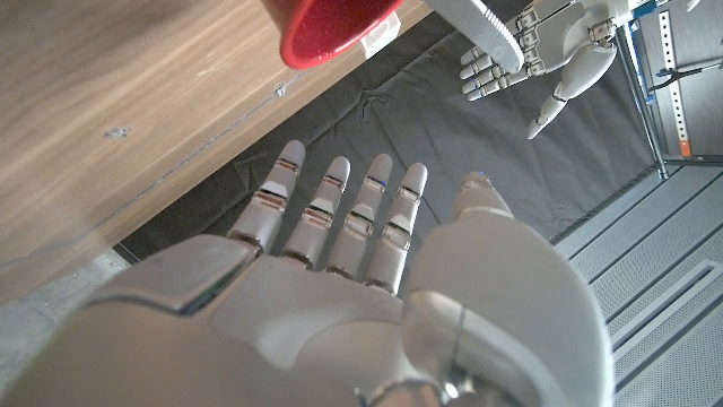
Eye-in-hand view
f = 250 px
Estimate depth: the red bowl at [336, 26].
The red bowl at [336, 26] is at a depth of 133 mm.

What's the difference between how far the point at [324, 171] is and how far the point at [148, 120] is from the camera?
The offset in depth of the point at [324, 171] relative to the point at [148, 120] is 496 mm.

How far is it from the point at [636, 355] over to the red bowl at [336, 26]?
The estimated distance from the red bowl at [336, 26] to the point at [636, 355] is 1762 mm.

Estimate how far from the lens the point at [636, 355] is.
The camera is separated from the point at [636, 355] by 1152 mm.

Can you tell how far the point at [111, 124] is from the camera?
The image puts the point at [111, 124] at a depth of 217 mm.

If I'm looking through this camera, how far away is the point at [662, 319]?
The distance from the camera to the point at [662, 319] is 1207 mm.

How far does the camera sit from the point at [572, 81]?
In this image, the depth of the point at [572, 81] is roughly 329 mm.

